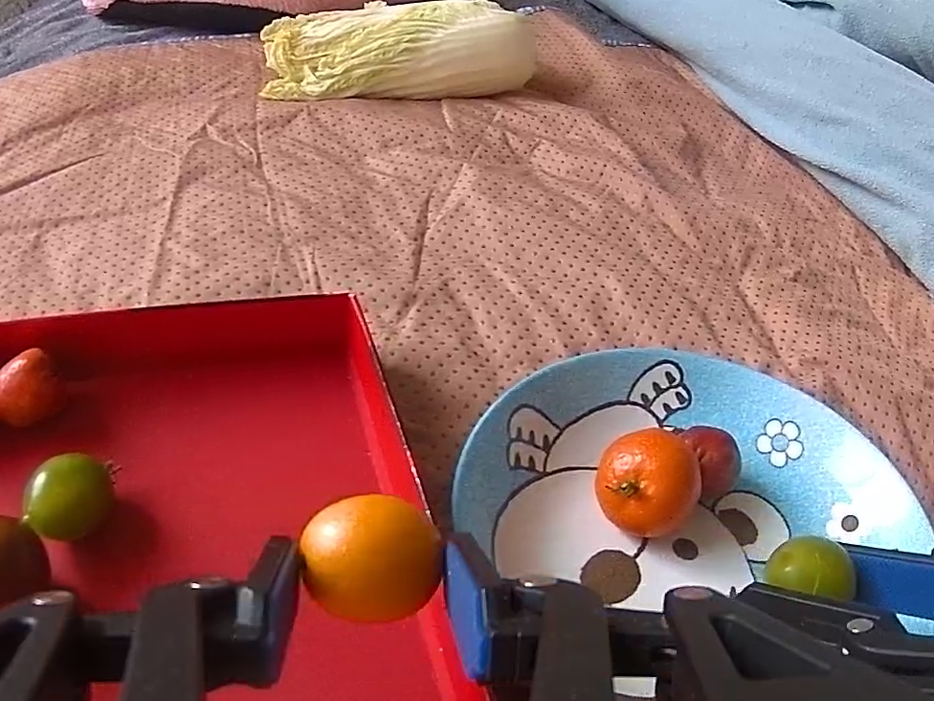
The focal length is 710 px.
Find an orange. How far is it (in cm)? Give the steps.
Position in the image: (367, 552)
Opposite edges: (370, 494), (370, 621)
Apparent span = 621 - 494 = 127 px
Actual span ≈ 2.8 cm
Depth = focal length × actual span / apparent span = 710 × 2.8 / 127 = 15.7 cm
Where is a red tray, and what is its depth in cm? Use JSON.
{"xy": [251, 414], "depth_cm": 28.4}
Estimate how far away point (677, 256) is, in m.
0.38
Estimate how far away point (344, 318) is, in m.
0.30
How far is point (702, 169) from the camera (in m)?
0.47
